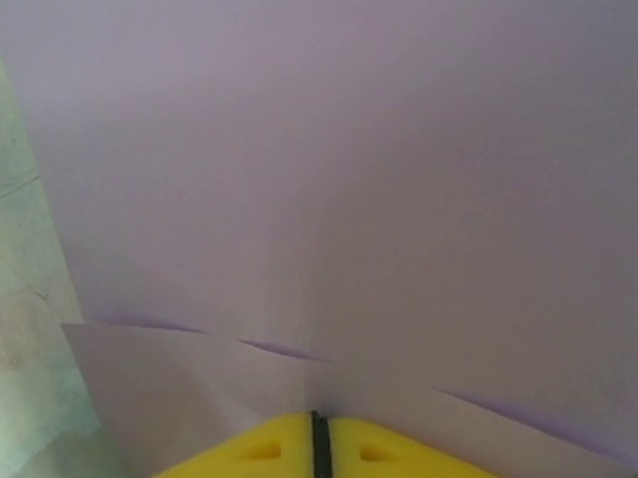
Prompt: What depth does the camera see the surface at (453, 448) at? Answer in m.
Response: 0.082

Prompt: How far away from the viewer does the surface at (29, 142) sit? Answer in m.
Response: 0.120

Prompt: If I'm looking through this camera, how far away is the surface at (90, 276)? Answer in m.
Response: 0.123

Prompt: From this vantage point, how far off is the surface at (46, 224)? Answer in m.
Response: 0.127

